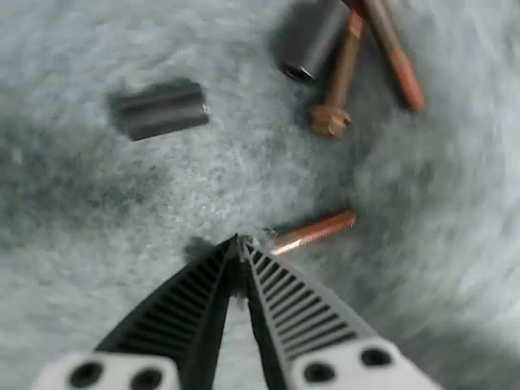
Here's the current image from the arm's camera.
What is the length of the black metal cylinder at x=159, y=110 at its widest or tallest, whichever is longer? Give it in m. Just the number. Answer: 0.040
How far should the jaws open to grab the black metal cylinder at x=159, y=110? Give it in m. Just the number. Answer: 0.022
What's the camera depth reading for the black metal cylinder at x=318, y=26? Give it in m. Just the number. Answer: 0.157
